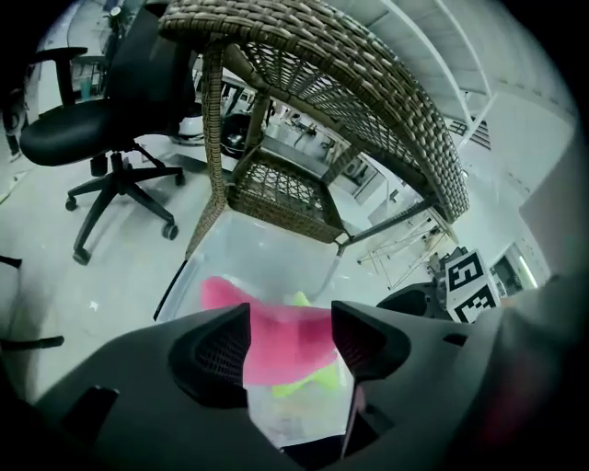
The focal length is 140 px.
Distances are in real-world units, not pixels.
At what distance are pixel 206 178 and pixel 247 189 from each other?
62.1 centimetres

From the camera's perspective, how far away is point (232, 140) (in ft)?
2.184

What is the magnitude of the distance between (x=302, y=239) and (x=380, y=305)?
0.876 ft

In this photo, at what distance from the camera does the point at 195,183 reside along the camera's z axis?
0.693 meters

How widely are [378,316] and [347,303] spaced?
0.029 meters

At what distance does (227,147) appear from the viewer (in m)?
0.670

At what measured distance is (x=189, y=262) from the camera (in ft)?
0.766

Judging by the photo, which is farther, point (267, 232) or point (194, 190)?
point (194, 190)

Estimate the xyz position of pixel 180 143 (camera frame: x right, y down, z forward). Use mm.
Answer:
(-618, -529, 560)

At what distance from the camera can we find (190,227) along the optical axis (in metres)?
0.535

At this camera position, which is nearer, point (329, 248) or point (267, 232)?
point (267, 232)

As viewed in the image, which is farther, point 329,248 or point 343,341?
point 329,248

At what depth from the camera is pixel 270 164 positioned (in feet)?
1.786

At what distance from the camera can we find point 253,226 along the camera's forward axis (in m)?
0.353

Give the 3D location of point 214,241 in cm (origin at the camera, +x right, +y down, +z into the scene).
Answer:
(-17.5, 0.9, 29.4)

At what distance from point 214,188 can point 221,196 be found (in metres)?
0.023

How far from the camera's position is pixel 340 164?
593mm

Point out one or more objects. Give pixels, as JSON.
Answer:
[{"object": "pink pillow", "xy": [277, 336]}]
